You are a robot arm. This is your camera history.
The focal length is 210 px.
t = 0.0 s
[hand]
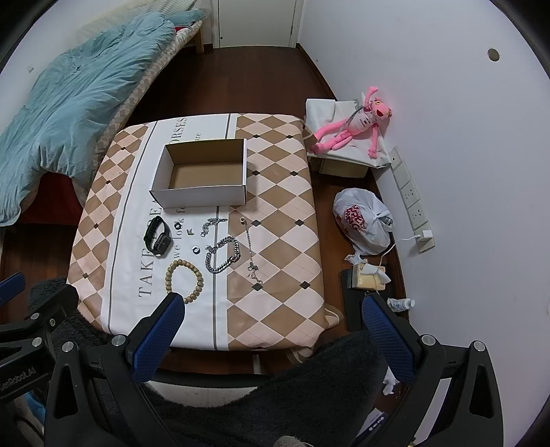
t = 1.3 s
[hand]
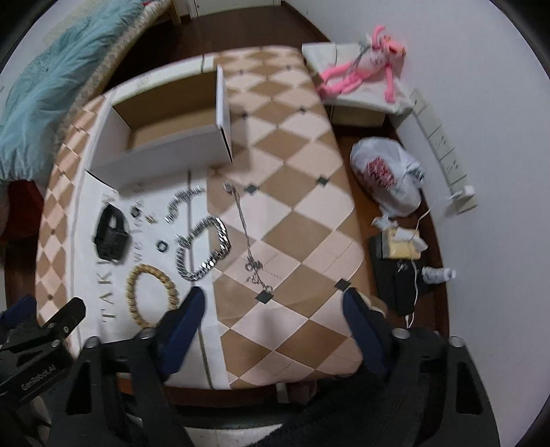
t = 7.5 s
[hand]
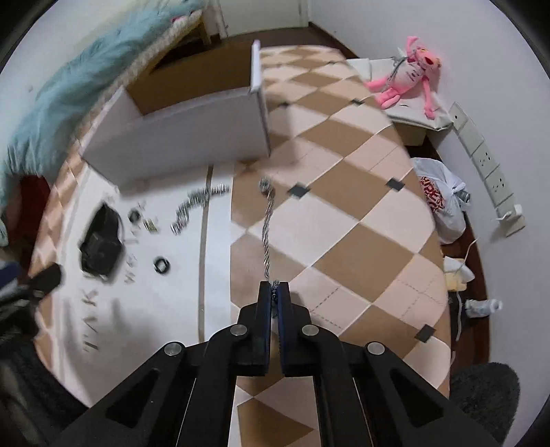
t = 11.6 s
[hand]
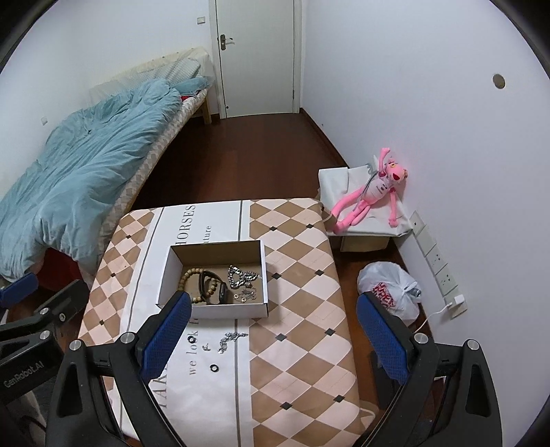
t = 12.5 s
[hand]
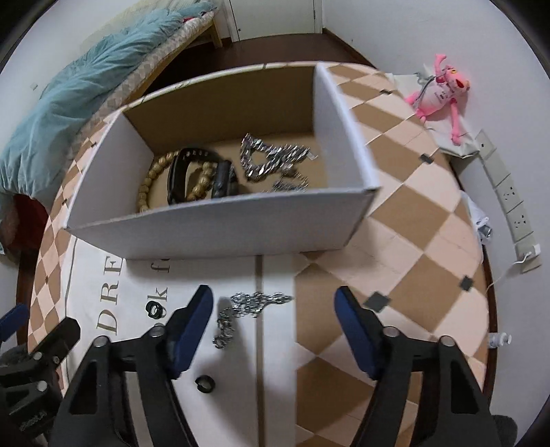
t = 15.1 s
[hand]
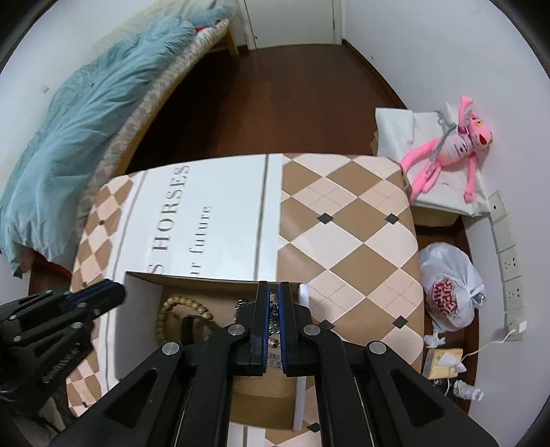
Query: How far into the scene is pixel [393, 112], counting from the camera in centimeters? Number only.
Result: 61
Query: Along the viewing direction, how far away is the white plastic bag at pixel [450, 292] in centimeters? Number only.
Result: 39
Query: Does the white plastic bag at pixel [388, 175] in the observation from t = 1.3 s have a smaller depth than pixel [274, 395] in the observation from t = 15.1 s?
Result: No
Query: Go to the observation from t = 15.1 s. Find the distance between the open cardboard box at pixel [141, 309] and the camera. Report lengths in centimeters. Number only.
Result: 19
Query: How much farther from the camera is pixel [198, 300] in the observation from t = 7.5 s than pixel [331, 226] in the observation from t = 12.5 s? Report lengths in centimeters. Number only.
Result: 4
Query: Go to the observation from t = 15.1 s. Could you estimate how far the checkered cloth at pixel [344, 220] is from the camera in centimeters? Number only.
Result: 24
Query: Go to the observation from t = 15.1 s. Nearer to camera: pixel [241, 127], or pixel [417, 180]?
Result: pixel [417, 180]
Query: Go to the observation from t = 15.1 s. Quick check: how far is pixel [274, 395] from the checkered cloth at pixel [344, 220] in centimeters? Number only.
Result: 21
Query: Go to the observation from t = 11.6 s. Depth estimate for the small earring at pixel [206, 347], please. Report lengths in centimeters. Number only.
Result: 31
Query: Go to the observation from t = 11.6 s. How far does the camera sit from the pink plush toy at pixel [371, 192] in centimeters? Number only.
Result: 83
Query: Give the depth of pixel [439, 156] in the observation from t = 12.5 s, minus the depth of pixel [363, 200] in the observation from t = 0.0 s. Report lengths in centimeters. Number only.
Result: -66
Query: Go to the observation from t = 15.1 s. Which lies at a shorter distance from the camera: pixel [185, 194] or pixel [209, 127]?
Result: pixel [185, 194]
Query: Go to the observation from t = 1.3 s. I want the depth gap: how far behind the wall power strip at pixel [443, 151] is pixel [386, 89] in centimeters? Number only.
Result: 9
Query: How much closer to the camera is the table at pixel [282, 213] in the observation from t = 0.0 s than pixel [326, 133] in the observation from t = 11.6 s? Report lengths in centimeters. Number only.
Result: 118
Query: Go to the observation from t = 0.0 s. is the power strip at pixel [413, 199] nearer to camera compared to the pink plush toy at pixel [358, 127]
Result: Yes
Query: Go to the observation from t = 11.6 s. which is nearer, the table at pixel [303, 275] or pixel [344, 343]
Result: pixel [344, 343]
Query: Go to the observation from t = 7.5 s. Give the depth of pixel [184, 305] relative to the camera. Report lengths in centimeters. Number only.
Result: 14
